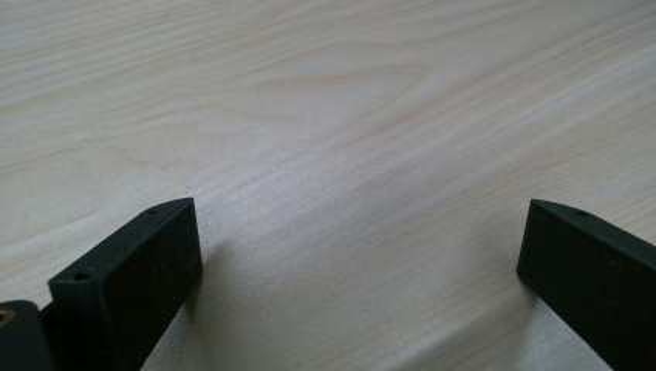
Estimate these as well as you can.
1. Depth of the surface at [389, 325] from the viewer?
12.8 cm
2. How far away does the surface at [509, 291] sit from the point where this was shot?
13.4 cm
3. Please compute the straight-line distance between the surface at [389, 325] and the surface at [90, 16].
25.8 cm
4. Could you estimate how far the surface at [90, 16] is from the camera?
21.7 cm
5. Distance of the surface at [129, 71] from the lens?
19.3 cm
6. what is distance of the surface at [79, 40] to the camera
20.6 cm
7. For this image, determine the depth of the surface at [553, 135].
17.1 cm
